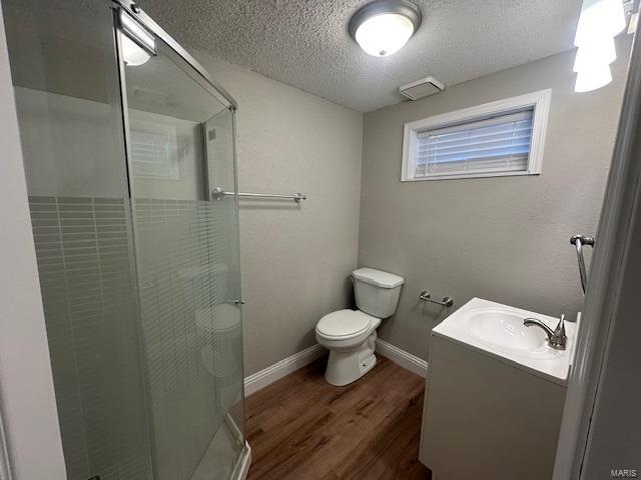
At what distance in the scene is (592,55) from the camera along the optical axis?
101 cm

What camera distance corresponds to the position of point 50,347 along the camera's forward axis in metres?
0.65

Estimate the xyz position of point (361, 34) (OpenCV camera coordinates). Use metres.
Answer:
(0.18, -0.93, 1.14)

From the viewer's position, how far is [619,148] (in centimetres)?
37

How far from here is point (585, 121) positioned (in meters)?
1.23

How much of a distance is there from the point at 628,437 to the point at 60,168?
131 cm

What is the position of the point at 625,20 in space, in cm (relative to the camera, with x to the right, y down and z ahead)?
(113, -81, 93)

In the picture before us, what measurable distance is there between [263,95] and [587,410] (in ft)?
6.13

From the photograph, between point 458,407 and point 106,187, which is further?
point 458,407

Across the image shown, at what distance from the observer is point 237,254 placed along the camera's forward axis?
57.9 inches

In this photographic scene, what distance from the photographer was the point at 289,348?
78.9 inches

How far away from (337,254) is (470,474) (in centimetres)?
150

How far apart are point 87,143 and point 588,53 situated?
1.87 metres

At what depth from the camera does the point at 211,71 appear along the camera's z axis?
4.58 ft

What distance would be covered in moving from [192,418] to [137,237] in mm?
794

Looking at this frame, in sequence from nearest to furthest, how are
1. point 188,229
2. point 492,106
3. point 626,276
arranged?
point 626,276 < point 188,229 < point 492,106

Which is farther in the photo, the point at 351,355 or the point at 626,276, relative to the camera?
the point at 351,355

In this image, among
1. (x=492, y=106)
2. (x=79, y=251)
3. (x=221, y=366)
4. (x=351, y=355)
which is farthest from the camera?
(x=351, y=355)

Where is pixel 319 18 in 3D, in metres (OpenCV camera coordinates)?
(0.00, -0.97, 1.10)

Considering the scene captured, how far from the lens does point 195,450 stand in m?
1.05

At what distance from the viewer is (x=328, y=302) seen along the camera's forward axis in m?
2.20

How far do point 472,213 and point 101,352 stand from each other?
193cm

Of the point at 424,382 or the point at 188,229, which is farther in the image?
the point at 424,382
